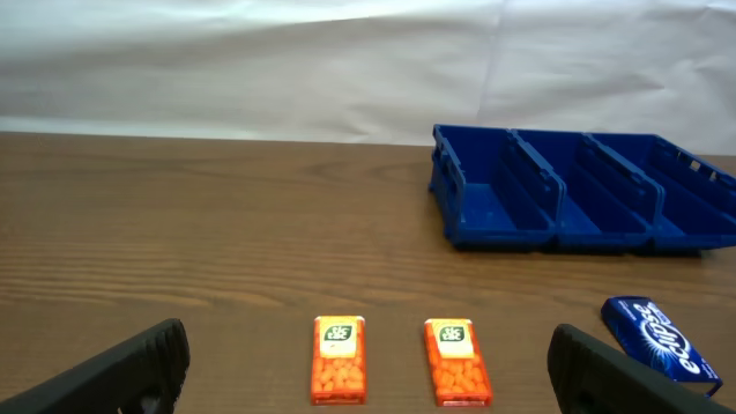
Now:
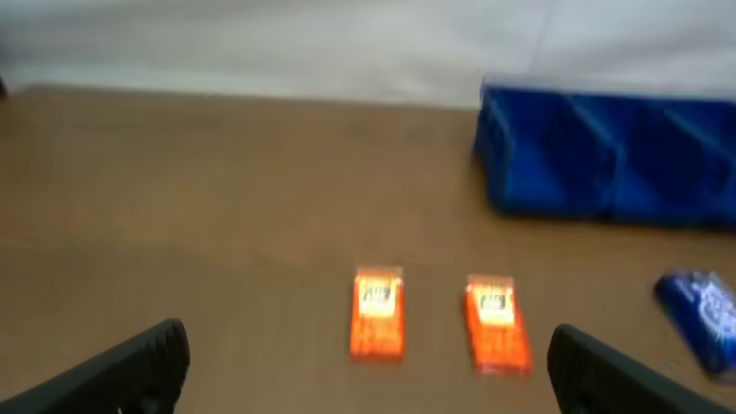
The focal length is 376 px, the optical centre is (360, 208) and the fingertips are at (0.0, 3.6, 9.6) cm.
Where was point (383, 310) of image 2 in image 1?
[344, 349]
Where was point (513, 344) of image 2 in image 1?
[473, 375]
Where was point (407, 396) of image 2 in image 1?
out of view
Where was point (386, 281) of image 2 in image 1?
[347, 319]
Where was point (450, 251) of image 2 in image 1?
[409, 287]
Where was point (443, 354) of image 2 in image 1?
[405, 390]
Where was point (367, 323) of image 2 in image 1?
[328, 363]
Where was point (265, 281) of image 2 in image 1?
[223, 327]
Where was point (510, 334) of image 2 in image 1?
[469, 365]
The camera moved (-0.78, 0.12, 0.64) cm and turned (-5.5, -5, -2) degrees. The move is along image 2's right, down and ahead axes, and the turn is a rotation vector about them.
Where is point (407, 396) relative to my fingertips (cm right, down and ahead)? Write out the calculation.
In image 1: out of view, so can't triangulate
Depth ≈ 23.8 cm
Right of the camera = (x − centre x) × depth ÷ focal length = (407 − 360) × 23.8 ÷ 376 = 3.0 cm
Down from the camera = (y − centre y) × depth ÷ focal length = (396 − 208) × 23.8 ÷ 376 = 11.9 cm
Offset = (right, down, depth) − fingertips = (3.0, 11.9, 23.8) − (0.0, 3.6, 9.6) = (3.0, 8.3, 14.2) cm
Between the fingers? no
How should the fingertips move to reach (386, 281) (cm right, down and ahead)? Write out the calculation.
In image 1: (347, 319)
Lens distortion: small
Without the rotation = (347, 319) rotated by (5.5, 5, 2) degrees = (377, 281)
Parallax in x = 377 − 386 = -9 px, too small to triangulate
Depth ≈ 29.5 cm
Right of the camera = (x − centre x) × depth ÷ focal length = (386 − 360) × 29.5 ÷ 376 = 2.0 cm
Down from the camera = (y − centre y) × depth ÷ focal length = (281 − 208) × 29.5 ÷ 376 = 5.7 cm
Offset = (right, down, depth) − fingertips = (2.0, 5.7, 29.5) − (0.0, 3.6, 9.6) = (2.0, 2.1, 19.9) cm
Between the fingers? no
